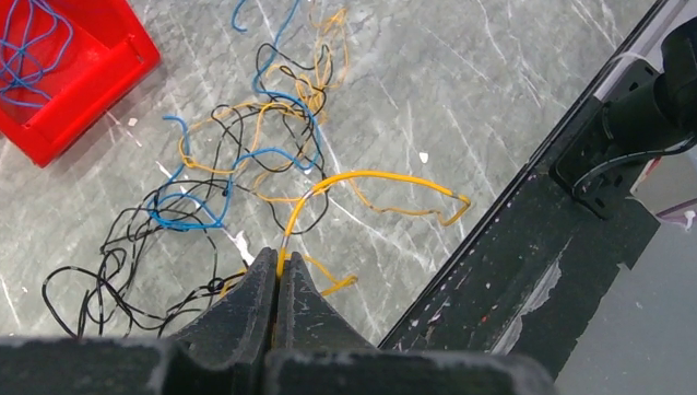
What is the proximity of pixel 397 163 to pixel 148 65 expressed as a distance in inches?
8.48

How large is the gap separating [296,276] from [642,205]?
463mm

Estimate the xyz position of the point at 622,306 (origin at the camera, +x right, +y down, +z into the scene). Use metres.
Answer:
(0.237, 0.095, 0.430)

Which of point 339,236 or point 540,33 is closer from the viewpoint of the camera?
point 339,236

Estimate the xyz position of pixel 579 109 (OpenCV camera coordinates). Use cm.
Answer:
(23.0, -8.8, 49.6)

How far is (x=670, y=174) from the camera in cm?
50.0

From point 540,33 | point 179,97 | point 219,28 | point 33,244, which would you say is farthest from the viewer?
point 540,33

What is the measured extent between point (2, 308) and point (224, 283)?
0.14 metres

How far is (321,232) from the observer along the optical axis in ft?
1.22

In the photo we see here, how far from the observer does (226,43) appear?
1.313ft

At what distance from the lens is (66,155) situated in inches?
12.94

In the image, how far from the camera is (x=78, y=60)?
35.2 cm

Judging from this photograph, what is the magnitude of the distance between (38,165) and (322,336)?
0.974 feet

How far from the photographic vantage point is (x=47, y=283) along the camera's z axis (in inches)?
11.75

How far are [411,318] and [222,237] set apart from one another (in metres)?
0.16

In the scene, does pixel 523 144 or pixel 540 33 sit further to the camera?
pixel 540 33

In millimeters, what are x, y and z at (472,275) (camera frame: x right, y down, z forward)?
(101, 64, 398)

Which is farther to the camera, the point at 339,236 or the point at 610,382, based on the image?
the point at 610,382

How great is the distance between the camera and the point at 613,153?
1.543 ft

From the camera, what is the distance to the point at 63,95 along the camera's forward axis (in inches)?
11.64

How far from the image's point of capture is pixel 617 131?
0.47m

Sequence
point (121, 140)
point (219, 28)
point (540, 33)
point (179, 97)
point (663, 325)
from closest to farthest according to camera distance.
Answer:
point (121, 140) < point (179, 97) < point (219, 28) < point (663, 325) < point (540, 33)

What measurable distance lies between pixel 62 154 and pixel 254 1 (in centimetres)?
21.4
